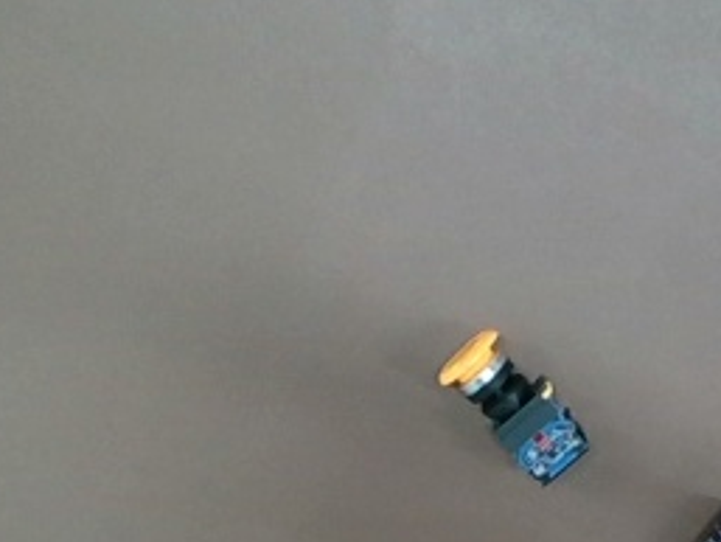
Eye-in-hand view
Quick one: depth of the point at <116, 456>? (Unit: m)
0.61 metres from the camera.
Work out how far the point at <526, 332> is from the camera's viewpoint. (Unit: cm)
Depth: 57 centimetres.
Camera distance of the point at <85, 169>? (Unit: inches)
It's about 23 inches away.
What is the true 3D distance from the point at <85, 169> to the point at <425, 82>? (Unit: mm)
Approximately 184 millimetres.
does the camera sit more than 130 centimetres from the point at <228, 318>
No.
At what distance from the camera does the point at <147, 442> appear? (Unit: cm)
About 61 centimetres.
